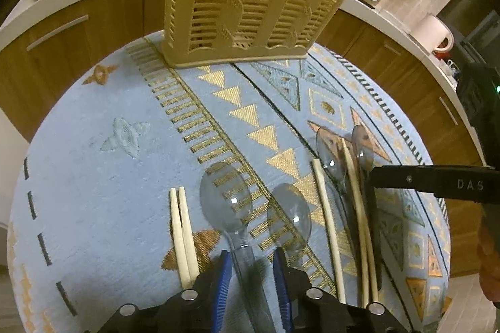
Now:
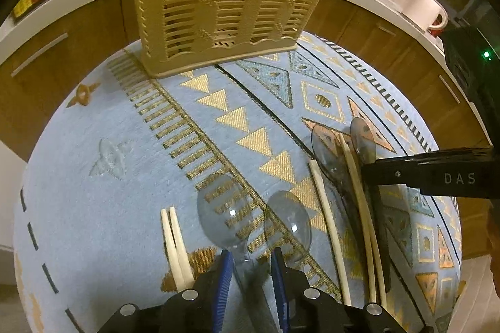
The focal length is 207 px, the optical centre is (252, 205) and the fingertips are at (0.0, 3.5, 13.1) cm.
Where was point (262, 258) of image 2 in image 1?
[264, 244]
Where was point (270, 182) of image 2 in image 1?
[275, 175]
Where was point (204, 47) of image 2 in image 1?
[223, 45]
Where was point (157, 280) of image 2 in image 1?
[159, 257]
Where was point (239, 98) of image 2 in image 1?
[252, 96]
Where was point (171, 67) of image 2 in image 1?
[191, 59]
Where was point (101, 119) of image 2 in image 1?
[117, 99]
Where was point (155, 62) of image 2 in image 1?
[176, 53]
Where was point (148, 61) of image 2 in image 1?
[168, 52]
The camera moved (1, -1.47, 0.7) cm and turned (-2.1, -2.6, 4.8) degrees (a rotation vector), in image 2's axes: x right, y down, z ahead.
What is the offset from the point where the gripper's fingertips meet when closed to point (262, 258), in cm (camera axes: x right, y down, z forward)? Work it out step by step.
In image 1: (264, 244)
Lens distortion: small
Without the rotation = (264, 244) rotated by (2.1, 2.6, -4.8) degrees = (276, 235)
Disparity in y = 235 - 258 = -23 px
Pixels from centre = 235 - 205 = 30 px
Depth = (focal length · move down - pixels from centre · move ahead) / disparity = (207 · (-1.47) - 30 · 0.7) / (-23) = (-304.29 - 21) / (-23) = -325.29 / (-23) = 14.1 cm
Right of the camera = (x - centre x) · depth / focal length = (262 - 252) · 14.1 / 207 = 0.7 cm
Down from the camera = (y - centre y) · depth / focal length = (258 - 205) · 14.1 / 207 = 3.6 cm
From the fingertips = (right, down, depth) - fingertips = (0.7, 3.6, 14.1) - (0.0, 3.5, 13.1) = (0.7, 0.1, 1.0) cm
Between the fingers? maybe
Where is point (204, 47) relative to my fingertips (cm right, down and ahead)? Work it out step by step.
In image 1: (223, 45)
Lens distortion: too large to triangulate
Depth ≈ 14.7 cm
Right of the camera ≈ -4.6 cm
Down from the camera ≈ -14.8 cm
From the fingertips = (right, down, depth) - fingertips = (-4.6, -14.8, 14.7) - (0.0, 3.5, 13.1) = (-4.6, -18.3, 1.6) cm
Between the fingers? no
